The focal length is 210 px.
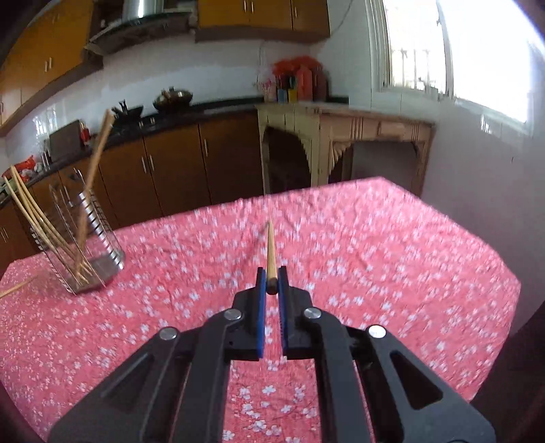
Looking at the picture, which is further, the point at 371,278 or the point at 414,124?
the point at 414,124

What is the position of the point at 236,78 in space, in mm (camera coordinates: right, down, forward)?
(-320, -1296, 1544)

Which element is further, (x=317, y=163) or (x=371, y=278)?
(x=317, y=163)

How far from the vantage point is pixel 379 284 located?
0.24 metres

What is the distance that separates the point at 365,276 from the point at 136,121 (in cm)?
167.3

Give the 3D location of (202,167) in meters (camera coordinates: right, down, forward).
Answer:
(-0.470, -0.374, 1.337)

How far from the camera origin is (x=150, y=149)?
1127mm

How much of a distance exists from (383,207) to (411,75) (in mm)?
1392

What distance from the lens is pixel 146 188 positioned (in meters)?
1.24

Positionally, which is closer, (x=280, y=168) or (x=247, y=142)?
(x=280, y=168)

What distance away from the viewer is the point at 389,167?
4.194ft

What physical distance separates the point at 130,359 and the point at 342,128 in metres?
0.79

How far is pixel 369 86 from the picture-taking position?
3.858ft

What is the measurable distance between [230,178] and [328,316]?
1.46 m

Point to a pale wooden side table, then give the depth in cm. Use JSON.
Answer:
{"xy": [344, 136], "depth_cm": 69.0}

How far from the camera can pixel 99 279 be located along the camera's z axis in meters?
0.22

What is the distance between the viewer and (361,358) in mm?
62

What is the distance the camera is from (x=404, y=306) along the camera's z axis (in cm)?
20.4
